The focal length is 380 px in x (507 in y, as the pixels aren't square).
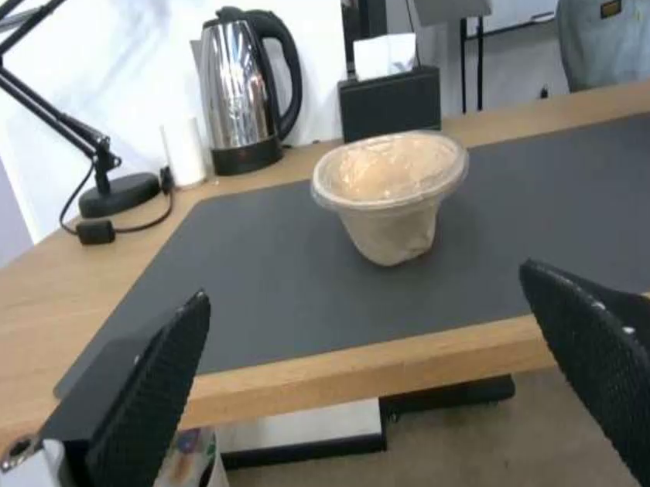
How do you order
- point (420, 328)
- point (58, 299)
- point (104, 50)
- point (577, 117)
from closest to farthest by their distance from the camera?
point (420, 328) < point (58, 299) < point (577, 117) < point (104, 50)

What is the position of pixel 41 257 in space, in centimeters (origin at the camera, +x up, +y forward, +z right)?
(-1.6, 59.2, -44.1)

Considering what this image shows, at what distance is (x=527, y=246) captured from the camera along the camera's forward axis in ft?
1.16

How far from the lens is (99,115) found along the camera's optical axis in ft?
3.03

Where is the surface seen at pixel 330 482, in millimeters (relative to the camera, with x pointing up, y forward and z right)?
(-582, 1203, 17)

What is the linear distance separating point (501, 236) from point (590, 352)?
1.021 ft

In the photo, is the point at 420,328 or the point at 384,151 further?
the point at 384,151

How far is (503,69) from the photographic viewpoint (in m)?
2.92

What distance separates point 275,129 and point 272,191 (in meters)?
0.21

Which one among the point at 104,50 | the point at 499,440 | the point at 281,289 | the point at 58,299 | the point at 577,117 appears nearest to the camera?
the point at 281,289

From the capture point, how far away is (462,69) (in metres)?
2.92

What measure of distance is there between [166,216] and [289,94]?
37.8cm

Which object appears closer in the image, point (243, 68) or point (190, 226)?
point (190, 226)

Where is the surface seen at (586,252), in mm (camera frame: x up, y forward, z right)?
(-6, 329, 231)

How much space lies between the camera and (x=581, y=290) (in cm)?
9.3

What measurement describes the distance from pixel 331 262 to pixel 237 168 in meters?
0.45

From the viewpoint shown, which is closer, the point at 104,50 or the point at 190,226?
the point at 190,226

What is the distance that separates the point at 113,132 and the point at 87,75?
107 mm

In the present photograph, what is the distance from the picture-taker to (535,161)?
54.4 centimetres

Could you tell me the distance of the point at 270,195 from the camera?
2.060 ft

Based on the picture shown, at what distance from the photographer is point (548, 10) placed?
2692mm

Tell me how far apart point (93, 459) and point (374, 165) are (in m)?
0.41

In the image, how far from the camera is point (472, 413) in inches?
52.61
